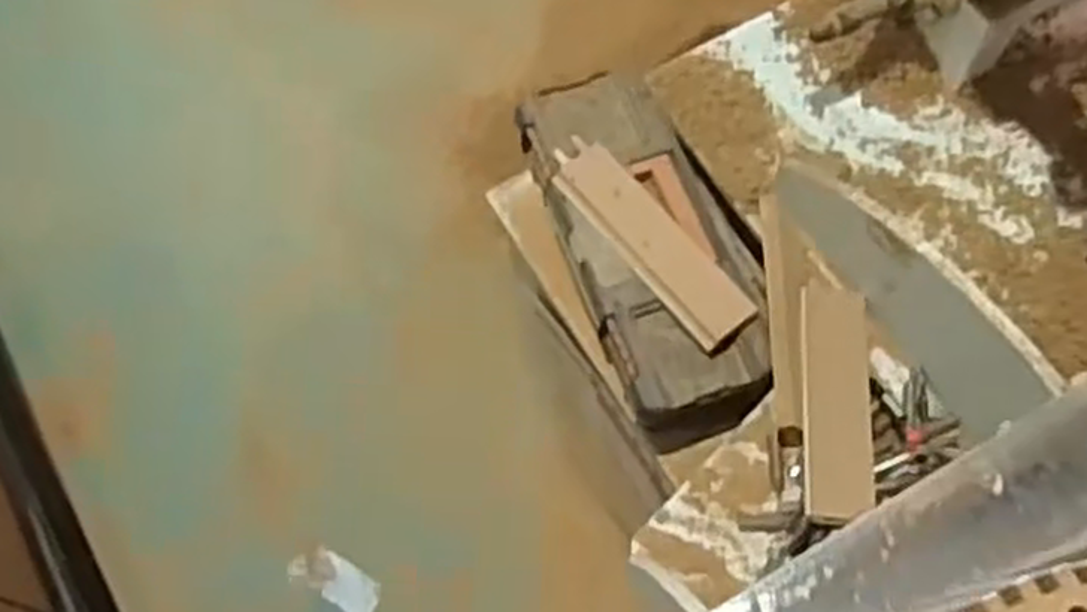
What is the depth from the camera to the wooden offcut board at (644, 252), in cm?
80.6
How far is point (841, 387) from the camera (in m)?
0.758
